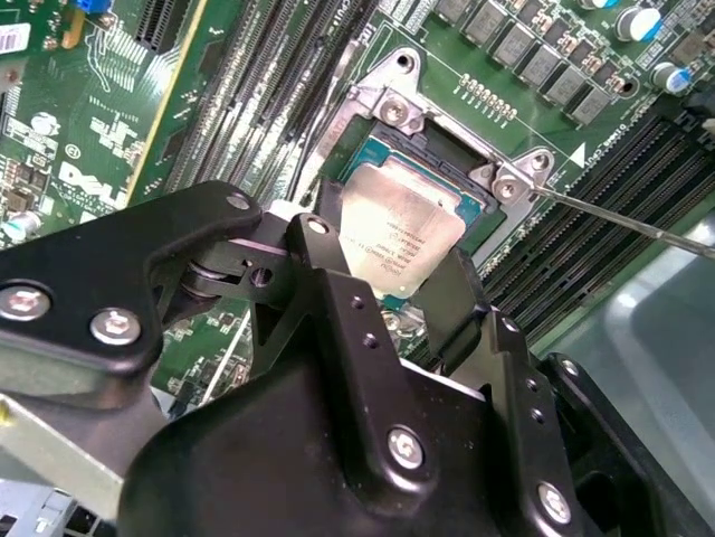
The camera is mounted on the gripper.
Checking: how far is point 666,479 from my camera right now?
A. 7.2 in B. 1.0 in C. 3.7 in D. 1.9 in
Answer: C.
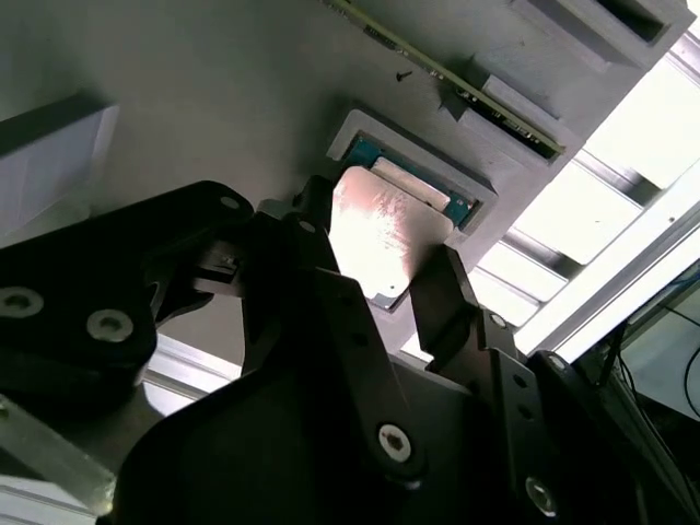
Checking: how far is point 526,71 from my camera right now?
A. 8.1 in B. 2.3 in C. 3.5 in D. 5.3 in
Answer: D.
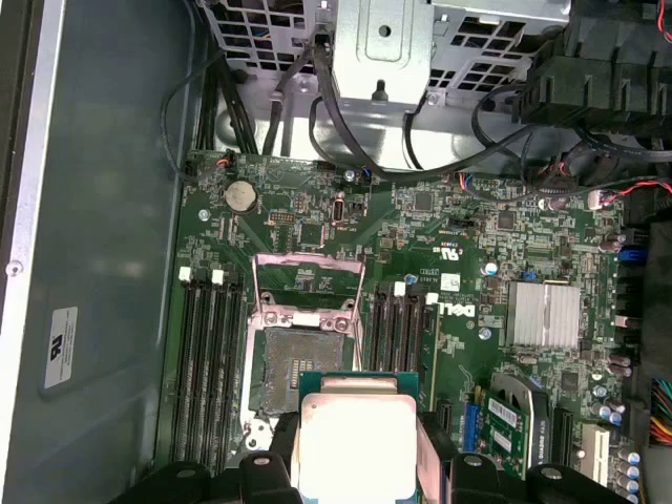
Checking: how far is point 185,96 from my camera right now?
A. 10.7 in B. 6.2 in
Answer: A.
